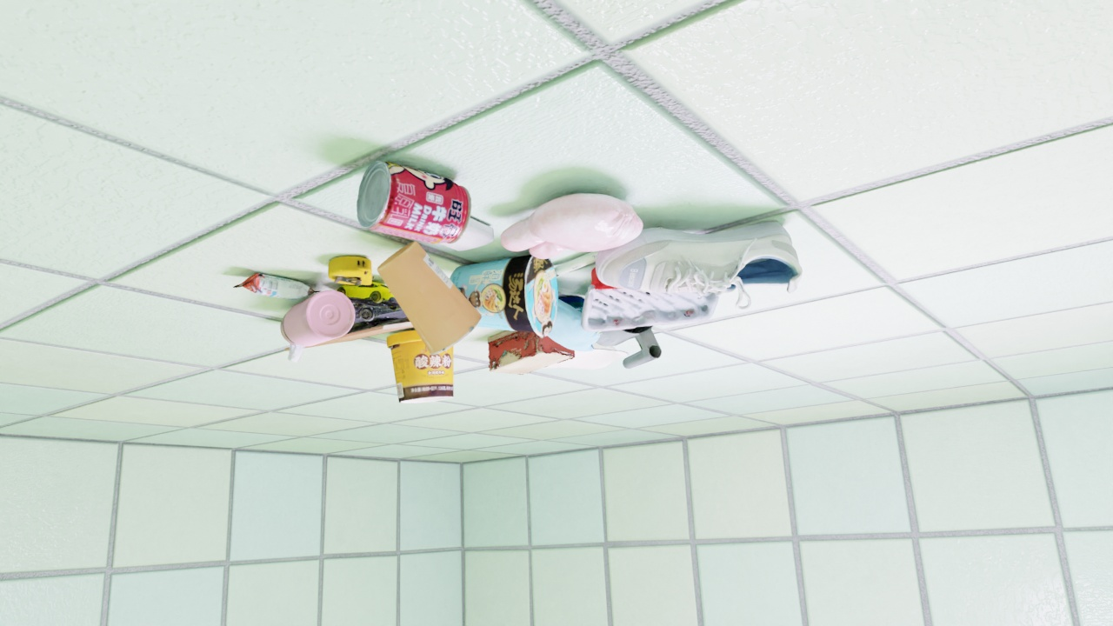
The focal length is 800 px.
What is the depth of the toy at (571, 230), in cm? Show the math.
Edge pixels: (500, 240), (641, 219)
Physical size parallel to the image plane ≈ 15.5 cm
Size in the image = sqrt((641 - 500)^2 + (240 - 219)^2) = 143 px
Depth = focal length * physical size / size in the image = 800 * 15.5 / 143 = 86.7 cm
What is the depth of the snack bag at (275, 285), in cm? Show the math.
Edge pixels: (244, 280), (314, 292)
Physical size parallel to the image plane ≈ 9.6 cm
Size in the image = sqrt((314 - 244)^2 + (292 - 280)^2) = 71 px
Depth = focal length * physical size / size in the image = 800 * 9.6 / 71 = 108.2 cm
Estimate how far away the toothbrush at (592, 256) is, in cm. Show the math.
Edge pixels: (555, 271), (642, 239)
Physical size parallel to the image plane ≈ 11.6 cm
Size in the image = sqrt((642 - 555)^2 + (271 - 239)^2) = 93 px
Depth = focal length * physical size / size in the image = 800 * 11.6 / 93 = 99.8 cm
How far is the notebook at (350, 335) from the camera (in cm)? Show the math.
Edge pixels: (289, 348), (411, 323)
Physical size parallel to the image plane ≈ 19.8 cm
Size in the image = sqrt((411 - 289)^2 + (348 - 323)^2) = 125 px
Depth = focal length * physical size / size in the image = 800 * 19.8 / 125 = 126.7 cm
